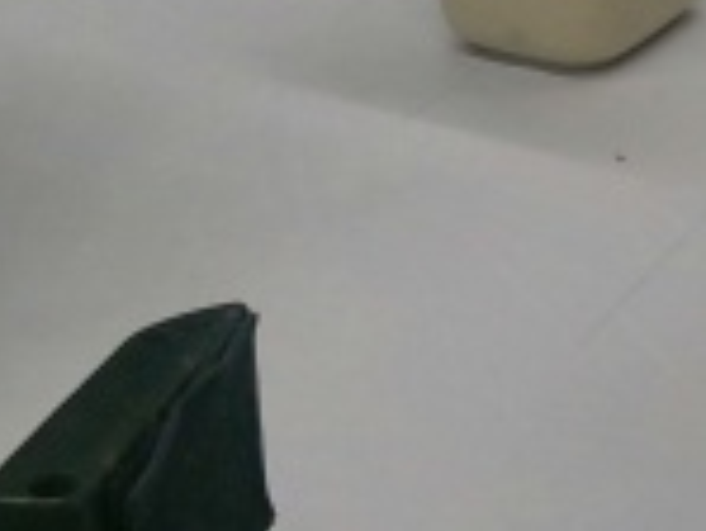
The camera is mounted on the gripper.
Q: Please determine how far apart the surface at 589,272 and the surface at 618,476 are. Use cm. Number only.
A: 7.2
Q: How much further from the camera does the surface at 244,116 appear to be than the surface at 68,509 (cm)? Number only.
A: 31.2
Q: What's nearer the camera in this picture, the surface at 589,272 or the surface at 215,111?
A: surface at 589,272
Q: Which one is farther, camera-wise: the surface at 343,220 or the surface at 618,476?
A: surface at 343,220
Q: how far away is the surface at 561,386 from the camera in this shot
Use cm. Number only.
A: 22.8
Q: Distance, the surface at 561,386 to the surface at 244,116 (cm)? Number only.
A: 19.1
